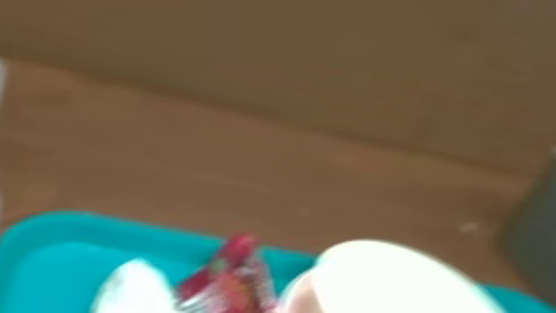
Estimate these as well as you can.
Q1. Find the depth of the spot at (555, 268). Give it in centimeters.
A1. 49.5 cm

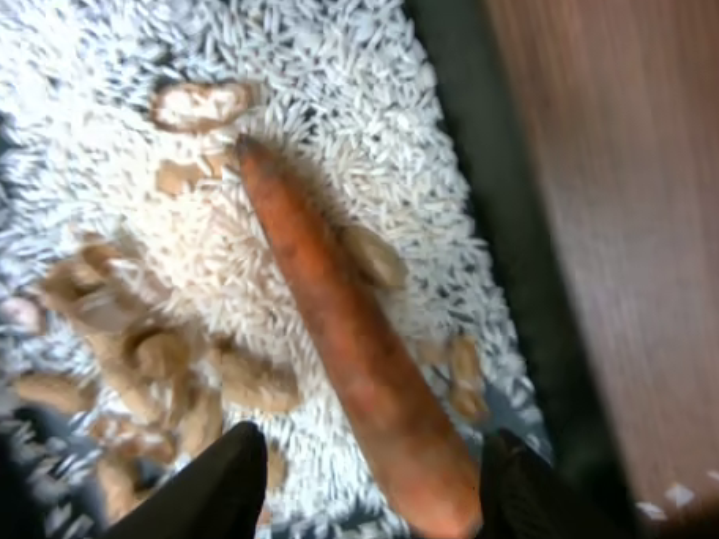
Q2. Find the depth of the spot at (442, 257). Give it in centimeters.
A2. 14.9 cm

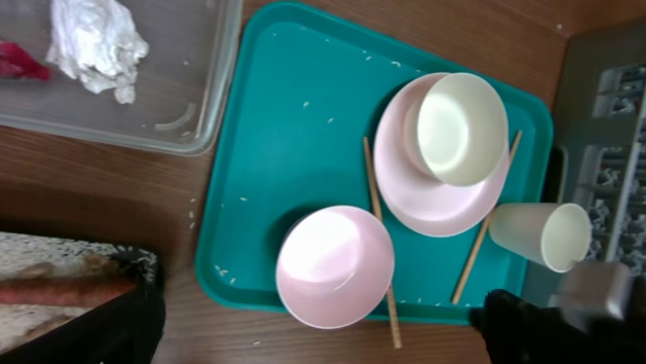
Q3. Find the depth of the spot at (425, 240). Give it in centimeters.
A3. 40.3 cm

